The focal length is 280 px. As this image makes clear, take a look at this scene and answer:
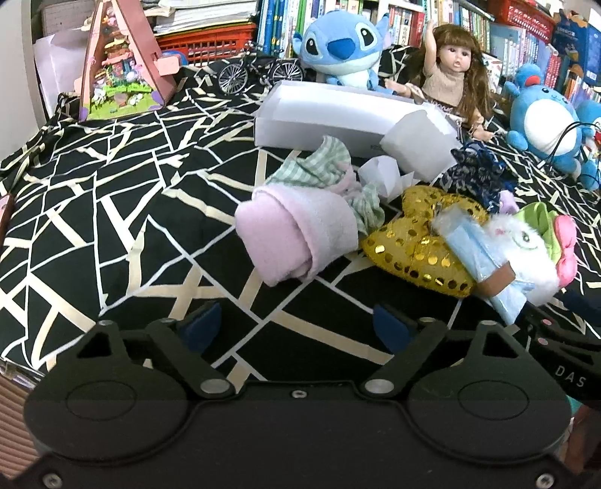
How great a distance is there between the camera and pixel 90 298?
0.15 metres

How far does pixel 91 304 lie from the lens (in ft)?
0.48

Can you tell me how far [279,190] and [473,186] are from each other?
0.16 m

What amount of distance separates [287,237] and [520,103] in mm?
663

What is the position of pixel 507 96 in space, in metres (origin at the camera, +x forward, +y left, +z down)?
(0.492, -0.526, -0.355)

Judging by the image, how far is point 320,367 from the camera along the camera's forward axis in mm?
141

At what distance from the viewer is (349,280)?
18.6 cm

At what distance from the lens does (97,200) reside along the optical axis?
0.727ft

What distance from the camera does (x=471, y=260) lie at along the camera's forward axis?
14.8cm

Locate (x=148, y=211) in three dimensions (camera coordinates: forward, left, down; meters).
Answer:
(0.214, 0.129, -0.022)

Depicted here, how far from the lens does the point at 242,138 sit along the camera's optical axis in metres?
0.32

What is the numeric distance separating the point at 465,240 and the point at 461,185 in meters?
0.08

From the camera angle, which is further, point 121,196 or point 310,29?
point 310,29

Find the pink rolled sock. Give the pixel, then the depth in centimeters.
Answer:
(297, 237), 15.8 centimeters

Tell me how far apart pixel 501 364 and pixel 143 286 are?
193 mm

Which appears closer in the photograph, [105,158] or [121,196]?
[121,196]

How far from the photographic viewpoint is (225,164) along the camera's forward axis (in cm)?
27.5

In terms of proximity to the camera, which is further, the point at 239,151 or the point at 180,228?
the point at 239,151
